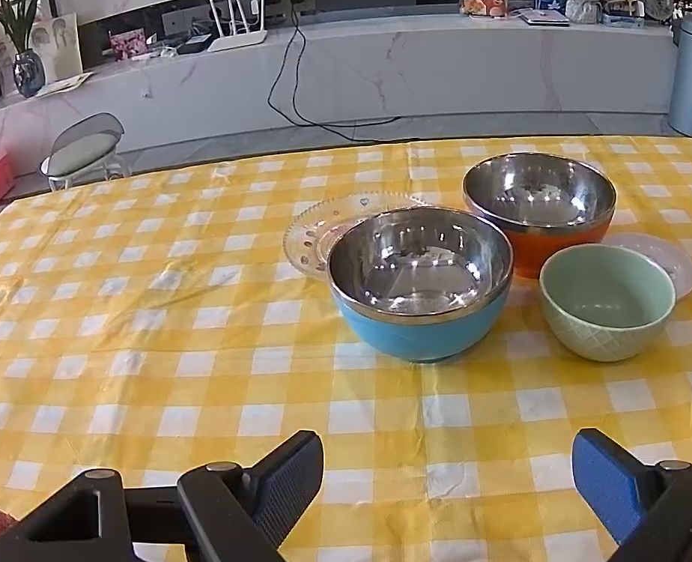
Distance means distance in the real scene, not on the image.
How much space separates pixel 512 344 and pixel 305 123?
1.52 metres

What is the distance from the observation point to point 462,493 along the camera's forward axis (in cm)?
29.0

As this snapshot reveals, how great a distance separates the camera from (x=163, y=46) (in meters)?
1.83

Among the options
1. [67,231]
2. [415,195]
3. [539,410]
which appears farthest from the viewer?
[67,231]

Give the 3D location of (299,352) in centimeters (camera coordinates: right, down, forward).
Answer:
(-3.4, 5.1, 40.1)

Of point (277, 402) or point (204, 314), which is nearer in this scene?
point (277, 402)

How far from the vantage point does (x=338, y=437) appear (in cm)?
33.6

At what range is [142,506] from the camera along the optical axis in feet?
0.30

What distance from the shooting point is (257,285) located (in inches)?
18.62

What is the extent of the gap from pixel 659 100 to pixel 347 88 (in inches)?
40.50

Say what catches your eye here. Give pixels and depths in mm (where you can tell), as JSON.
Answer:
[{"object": "yellow checked tablecloth", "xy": [145, 332], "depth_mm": 445}, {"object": "small pale plate", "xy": [666, 261]}, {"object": "orange steel-lined bowl", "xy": [540, 208], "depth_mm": 439}, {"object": "blue steel-lined bowl", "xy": [420, 287], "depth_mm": 383}, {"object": "clear glass plate", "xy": [314, 234]}, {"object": "green ceramic bowl", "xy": [607, 302], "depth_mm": 371}]

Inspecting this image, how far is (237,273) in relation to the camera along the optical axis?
1.609 feet

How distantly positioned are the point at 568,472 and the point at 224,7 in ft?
6.18

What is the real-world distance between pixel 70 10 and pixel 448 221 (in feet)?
6.79

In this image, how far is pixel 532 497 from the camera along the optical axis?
27.9 cm

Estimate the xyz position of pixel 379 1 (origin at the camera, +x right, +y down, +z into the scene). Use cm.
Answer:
(8.1, -95.5, 174.3)

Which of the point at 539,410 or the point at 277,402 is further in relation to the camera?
the point at 277,402

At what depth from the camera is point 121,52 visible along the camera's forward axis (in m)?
1.88
